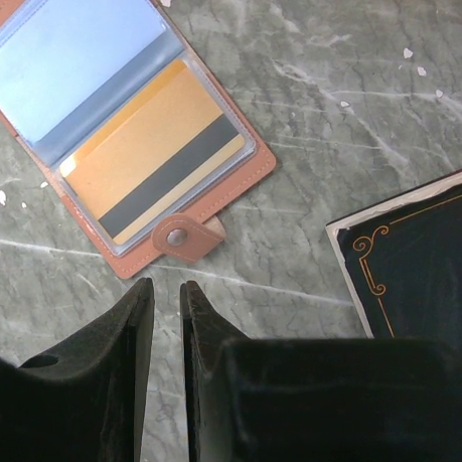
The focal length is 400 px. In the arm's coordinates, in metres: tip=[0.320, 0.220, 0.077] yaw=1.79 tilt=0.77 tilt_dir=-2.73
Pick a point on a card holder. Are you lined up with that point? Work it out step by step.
Card holder: pixel (97, 85)
Spot straight below the gripper: (195, 257)
Error right in the image ≈ -0.053 m
Error up in the image ≈ 0.088 m
Image right, in the arm's axes = (cos(yaw), sin(yaw)) = (cos(1.79), sin(1.79)) = (-0.217, 0.976)
Image up, in the arm's axes = (-sin(yaw), cos(yaw)) = (-0.976, -0.217)
Move = error right * image right + error up * image up = -0.053 * (-0.217, 0.976) + 0.088 * (-0.976, -0.217) = (-0.074, -0.071) m
Target = tip + move = (0.320, 0.220) + (-0.074, -0.071) = (0.246, 0.149) m
Length of the move = sqrt((-0.074)^2 + (-0.071)^2) = 0.103 m
Lined up (within 0.02 m)? 0.103 >= 0.02, so no
